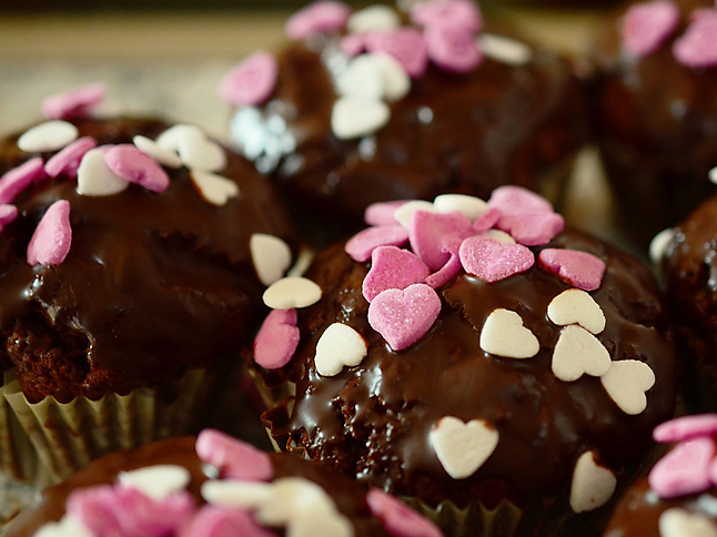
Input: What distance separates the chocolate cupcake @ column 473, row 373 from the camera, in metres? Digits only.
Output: 0.201
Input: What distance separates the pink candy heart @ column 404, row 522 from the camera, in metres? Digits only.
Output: 0.182
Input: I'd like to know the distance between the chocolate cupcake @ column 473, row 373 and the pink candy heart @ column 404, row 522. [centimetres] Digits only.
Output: 2.8
